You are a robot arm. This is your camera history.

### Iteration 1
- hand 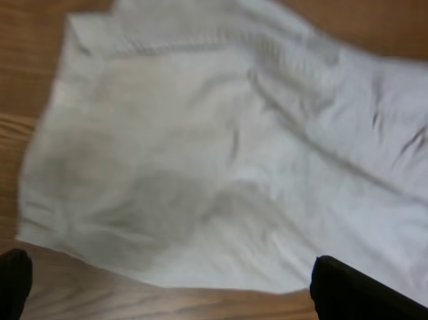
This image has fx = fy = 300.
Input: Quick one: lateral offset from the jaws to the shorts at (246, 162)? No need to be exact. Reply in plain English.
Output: The horizontal offset in the image from the tool tip to the shorts at (246, 162) is 75 mm right.

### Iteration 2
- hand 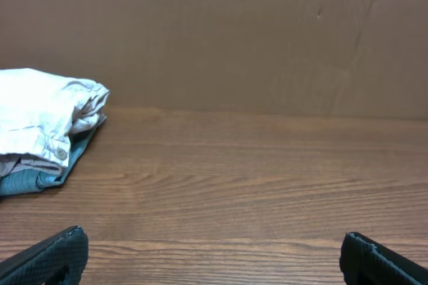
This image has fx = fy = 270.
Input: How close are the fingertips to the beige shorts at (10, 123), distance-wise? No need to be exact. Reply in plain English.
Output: Measured from the fingertips, the beige shorts at (10, 123) is 345 mm away.
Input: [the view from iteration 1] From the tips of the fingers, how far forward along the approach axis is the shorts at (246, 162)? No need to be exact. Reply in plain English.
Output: The gripper's remaining advance to be level with the shorts at (246, 162) is 203 mm.
